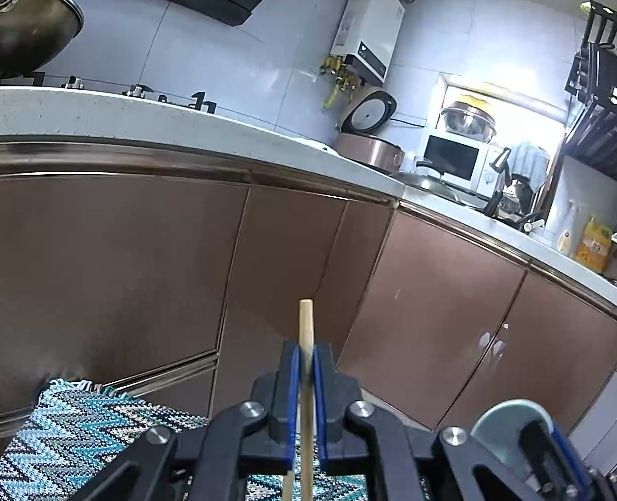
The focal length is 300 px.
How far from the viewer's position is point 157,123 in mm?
273

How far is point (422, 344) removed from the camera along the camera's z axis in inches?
34.42

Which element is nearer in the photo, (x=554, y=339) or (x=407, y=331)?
(x=554, y=339)

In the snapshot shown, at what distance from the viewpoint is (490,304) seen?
0.748 m

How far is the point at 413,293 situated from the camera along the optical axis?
891 millimetres

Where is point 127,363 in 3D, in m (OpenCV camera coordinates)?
(-0.264, 0.160, 0.358)

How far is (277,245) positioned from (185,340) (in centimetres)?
22.8

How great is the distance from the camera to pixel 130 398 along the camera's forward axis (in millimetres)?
294

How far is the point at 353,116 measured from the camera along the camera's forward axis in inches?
51.23

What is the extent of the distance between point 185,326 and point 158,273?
0.114 metres

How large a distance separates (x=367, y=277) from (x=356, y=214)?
0.298m

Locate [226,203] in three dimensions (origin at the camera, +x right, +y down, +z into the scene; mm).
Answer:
(-114, -66, 406)

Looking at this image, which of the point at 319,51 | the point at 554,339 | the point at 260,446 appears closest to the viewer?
the point at 260,446

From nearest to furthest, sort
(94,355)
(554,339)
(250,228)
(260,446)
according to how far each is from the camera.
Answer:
(260,446) < (94,355) < (250,228) < (554,339)

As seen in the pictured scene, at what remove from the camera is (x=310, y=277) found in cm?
67.1

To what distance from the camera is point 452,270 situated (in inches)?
32.08

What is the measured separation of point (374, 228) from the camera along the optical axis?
0.842m

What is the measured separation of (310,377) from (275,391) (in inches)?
1.06

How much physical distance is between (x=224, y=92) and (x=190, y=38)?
239 millimetres

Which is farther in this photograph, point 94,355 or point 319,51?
point 319,51

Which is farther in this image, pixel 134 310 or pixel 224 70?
pixel 224 70

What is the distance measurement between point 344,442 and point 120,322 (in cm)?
36.9

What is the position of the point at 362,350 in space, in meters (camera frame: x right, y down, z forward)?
(0.191, 0.346, 1.003)
